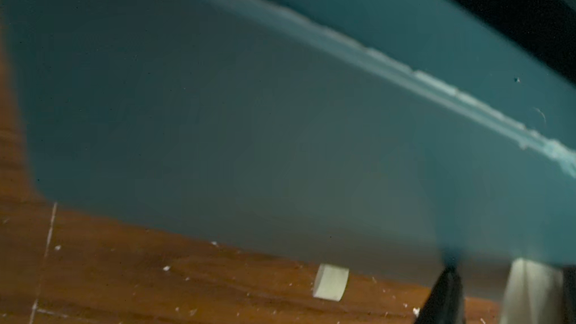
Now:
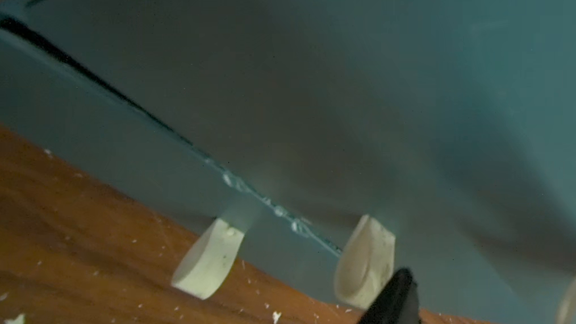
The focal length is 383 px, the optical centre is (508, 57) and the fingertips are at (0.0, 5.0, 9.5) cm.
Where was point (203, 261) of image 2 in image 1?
[326, 275]
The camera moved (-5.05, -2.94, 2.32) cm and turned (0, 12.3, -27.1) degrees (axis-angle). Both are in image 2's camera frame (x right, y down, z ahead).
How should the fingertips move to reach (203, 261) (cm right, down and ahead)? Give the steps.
In image 1: (326, 275)
Lens distortion: small
Corrected for the turn = (326, 275) rotated by (0, -12.3, 27.1) degrees = (115, 166)
Parallax in y = 166 - 261 = -95 px
Pixels from centre = 166 - 57 = 109 px
Depth = (focal length · move down - pixels from centre · move ahead) / parallax = (383 · (-2.94) - 109 · 2.32) / (-95) = (-1126.02 - 252.88) / (-95) = -1378.9 / (-95) = 14.5 cm
Right of the camera ≈ -11.6 cm
Down from the camera ≈ 7.2 cm
From the fingertips = (right, down, depth) - fingertips = (-11.6, 7.2, 14.5) - (0.0, 5.0, 9.5) = (-11.6, 2.2, 5.0) cm
Would the fingertips close on that exact spot? no
